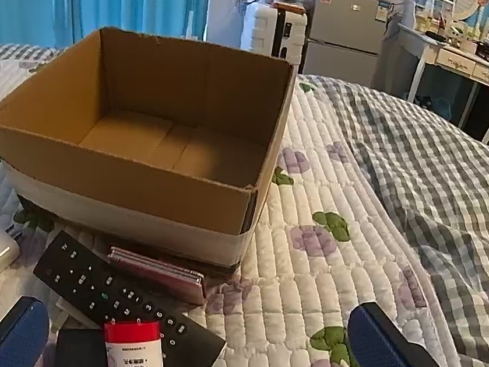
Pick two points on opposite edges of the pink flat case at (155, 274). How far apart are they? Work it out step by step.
Real span ≈ 7.3 cm
Edge pixels: (106, 257), (205, 291)
Apparent span = √((205 - 106)² + (291 - 257)²) = 105 px
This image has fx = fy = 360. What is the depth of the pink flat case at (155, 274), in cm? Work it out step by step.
Depth = focal length · real span / apparent span = 360 · 7.3 / 105 = 25.0 cm
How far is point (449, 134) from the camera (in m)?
0.405
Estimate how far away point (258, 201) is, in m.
0.223
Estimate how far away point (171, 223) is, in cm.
24.1
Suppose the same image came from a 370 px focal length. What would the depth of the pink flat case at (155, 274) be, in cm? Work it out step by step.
Depth = focal length · real span / apparent span = 370 · 7.3 / 105 = 25.7 cm
